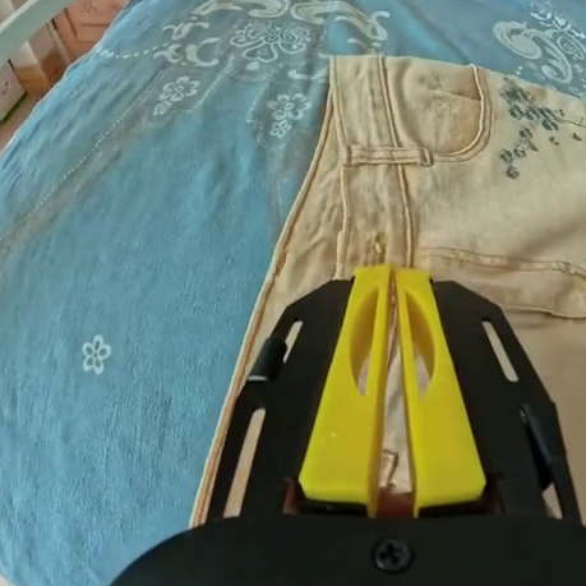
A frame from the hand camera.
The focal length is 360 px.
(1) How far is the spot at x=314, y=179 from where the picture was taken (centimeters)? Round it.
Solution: Approximately 26 centimeters.
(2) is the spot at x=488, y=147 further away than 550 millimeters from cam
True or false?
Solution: False.
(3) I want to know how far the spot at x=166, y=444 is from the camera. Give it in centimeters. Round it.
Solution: Approximately 20 centimeters.
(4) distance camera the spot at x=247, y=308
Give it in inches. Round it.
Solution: Approximately 9 inches.
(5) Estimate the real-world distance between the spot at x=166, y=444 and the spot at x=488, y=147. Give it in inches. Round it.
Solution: Approximately 12 inches.
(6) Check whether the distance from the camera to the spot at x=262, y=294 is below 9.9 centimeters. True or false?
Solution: False.
